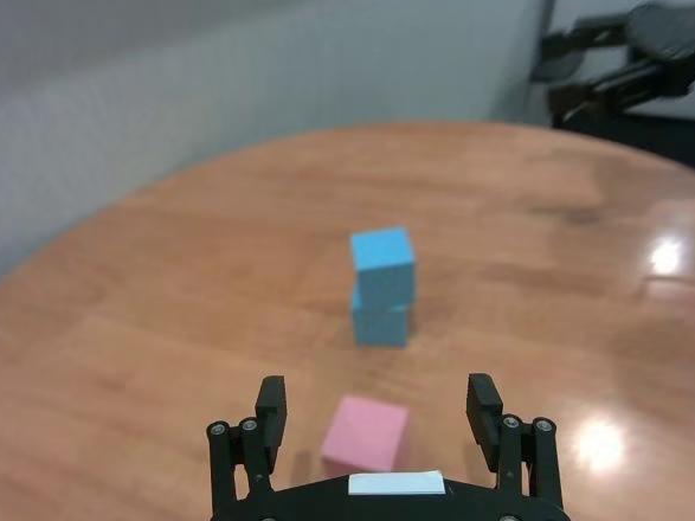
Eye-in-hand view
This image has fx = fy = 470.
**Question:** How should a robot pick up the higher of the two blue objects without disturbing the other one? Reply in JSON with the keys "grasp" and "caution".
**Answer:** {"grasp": "Close the fingers on two opposite sides of the upper block only, then lift straight up.", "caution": "Move slowly and avoid pushing sideways, so the lower block isn't knocked."}

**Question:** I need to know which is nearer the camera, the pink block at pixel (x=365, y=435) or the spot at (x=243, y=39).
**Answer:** the pink block at pixel (x=365, y=435)

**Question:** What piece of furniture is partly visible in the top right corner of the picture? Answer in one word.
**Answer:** Chair

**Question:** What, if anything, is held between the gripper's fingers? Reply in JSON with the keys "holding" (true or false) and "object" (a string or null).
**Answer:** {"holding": false, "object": null}

